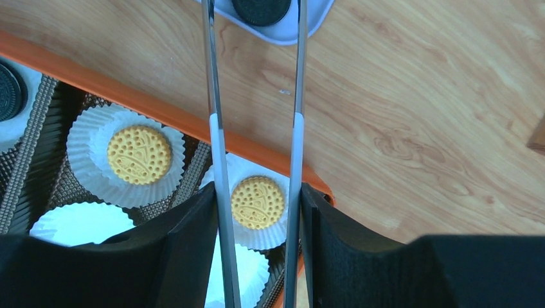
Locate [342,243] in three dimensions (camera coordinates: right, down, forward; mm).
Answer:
(18, 22, 67)

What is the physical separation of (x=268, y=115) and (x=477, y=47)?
20.5 centimetres

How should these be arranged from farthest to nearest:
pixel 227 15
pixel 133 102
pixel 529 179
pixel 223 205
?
pixel 529 179 > pixel 227 15 > pixel 133 102 > pixel 223 205

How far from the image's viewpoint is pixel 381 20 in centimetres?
23.6

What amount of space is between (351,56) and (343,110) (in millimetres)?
48

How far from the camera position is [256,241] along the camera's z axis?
248mm

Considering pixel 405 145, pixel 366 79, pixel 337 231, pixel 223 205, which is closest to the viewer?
pixel 337 231

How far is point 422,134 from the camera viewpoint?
10.59 inches

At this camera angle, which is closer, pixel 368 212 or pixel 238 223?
pixel 238 223

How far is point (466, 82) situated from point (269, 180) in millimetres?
211

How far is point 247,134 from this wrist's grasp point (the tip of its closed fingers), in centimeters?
10.3

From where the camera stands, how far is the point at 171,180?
0.22m

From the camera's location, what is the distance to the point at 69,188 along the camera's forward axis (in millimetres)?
225

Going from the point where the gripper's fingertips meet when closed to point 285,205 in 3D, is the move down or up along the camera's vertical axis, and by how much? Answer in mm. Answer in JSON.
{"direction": "down", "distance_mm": 29}

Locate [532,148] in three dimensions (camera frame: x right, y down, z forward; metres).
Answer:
(0.276, -0.004, 0.288)

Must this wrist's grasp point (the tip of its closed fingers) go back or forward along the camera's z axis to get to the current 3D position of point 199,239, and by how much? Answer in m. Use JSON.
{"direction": "back", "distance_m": 0.046}

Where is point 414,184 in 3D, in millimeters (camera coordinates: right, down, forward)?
(148, 33, 282)

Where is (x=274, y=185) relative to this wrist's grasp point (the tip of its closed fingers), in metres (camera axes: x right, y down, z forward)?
(0.010, 0.009, 0.096)

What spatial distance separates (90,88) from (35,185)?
95mm

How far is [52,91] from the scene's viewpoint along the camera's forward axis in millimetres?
173

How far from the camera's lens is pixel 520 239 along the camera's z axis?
3.3cm

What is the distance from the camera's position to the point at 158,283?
0.07 meters

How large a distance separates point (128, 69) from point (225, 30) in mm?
83

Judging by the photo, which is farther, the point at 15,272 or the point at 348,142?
the point at 348,142

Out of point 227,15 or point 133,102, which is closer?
point 133,102

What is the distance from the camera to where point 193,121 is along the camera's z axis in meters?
0.21

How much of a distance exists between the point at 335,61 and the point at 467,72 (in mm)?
132
